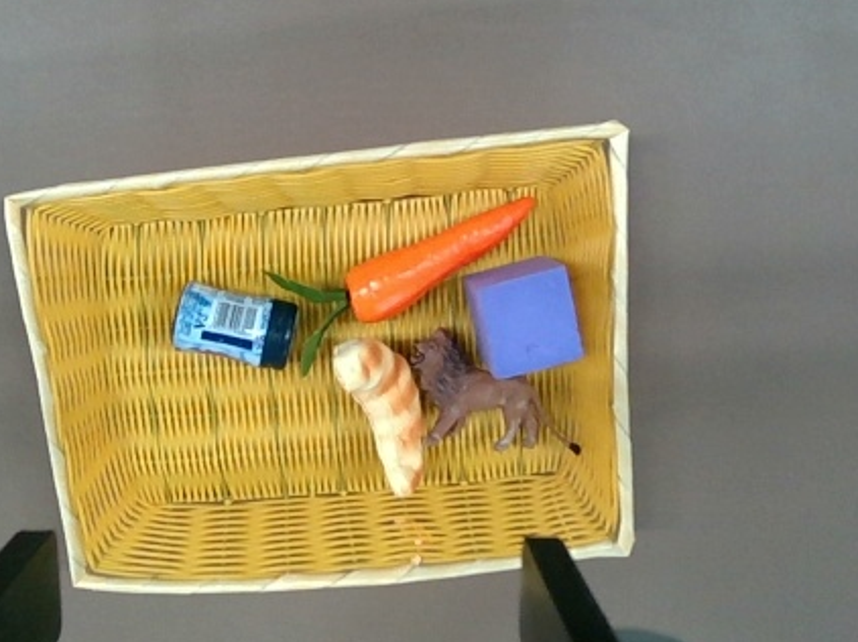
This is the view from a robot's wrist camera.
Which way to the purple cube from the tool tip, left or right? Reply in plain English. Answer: Easy: right.
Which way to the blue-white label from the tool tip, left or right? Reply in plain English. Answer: Easy: left.
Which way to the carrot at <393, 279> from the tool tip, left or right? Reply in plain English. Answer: Easy: right.
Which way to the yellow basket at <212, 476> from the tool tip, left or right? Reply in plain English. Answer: Easy: left.
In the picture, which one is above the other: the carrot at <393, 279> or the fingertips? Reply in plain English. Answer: In the picture, the carrot at <393, 279> is above the fingertips.
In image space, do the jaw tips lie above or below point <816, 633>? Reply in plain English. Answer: In the picture, the jaw tips are above point <816, 633>.
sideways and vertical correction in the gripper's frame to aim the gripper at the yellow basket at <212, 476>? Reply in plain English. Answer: Move 0.088 m to the left and 0.143 m down.
